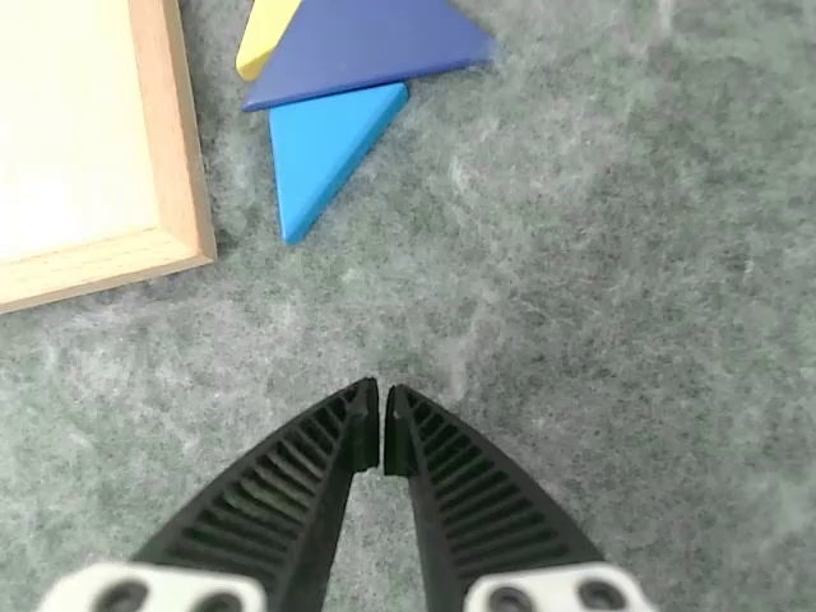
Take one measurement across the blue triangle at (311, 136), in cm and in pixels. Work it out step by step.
Real size ≈ 2.6 cm
Opposite edges: (273, 107), (354, 169)
Apparent size = √((354 − 273)² + (169 − 107)²) = 102 px
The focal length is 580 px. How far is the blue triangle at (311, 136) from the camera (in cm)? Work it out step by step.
Depth = focal length × real size / apparent size = 580 × 2.6 / 102 = 14.8 cm
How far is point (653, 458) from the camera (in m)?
0.130
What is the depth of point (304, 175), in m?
0.144
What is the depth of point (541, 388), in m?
0.135
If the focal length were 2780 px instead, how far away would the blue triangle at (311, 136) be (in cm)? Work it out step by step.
Depth = focal length × real size / apparent size = 2780 × 2.6 / 102 = 70.9 cm
